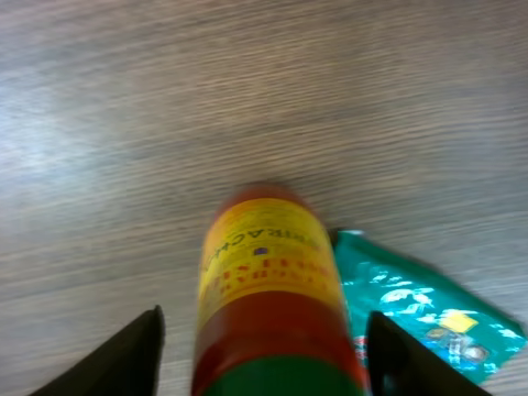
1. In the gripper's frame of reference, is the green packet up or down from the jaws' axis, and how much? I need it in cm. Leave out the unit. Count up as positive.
-9.3
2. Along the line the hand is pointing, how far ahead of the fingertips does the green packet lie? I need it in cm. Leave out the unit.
9.3
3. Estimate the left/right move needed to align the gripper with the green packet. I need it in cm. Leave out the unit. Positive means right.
+12.2
